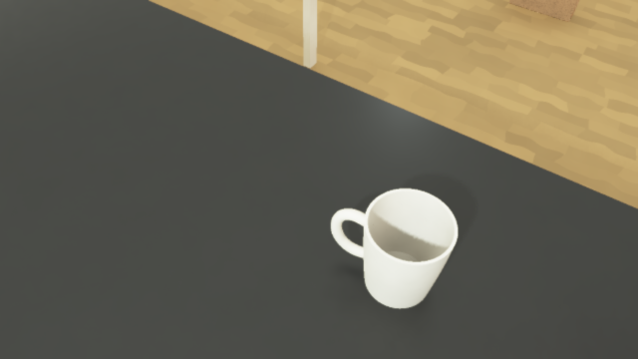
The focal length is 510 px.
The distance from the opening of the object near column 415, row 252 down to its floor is 3.4 inches.
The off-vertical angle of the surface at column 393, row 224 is 5°.
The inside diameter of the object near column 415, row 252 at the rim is 2.9 inches.
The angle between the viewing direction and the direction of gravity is 40°.
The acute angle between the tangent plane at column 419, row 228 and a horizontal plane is 85°.
